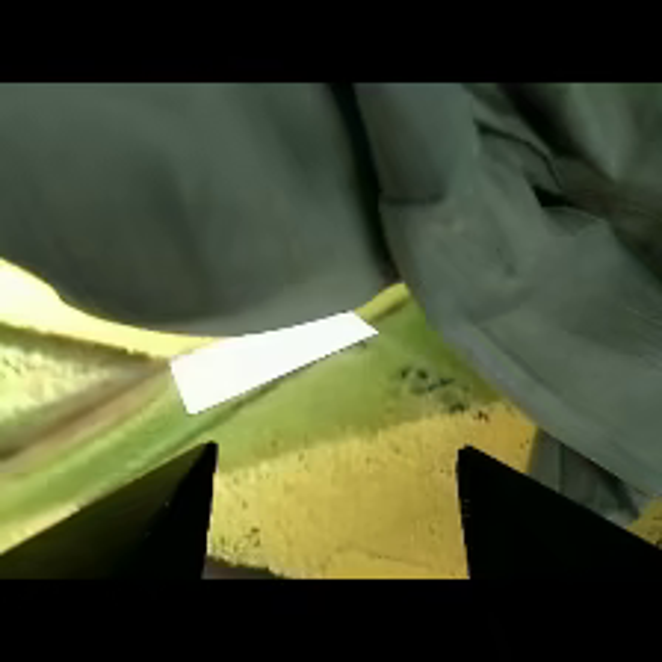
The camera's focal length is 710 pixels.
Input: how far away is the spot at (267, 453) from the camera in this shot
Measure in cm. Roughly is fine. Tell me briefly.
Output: Approximately 24 cm.
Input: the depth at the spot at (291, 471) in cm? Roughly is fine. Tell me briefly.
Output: About 25 cm.
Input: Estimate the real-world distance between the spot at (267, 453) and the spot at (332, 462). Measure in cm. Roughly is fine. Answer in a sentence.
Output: It's about 3 cm.
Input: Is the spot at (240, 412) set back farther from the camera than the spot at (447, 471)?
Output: no
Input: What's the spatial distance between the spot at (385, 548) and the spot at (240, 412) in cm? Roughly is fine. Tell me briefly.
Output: ~9 cm
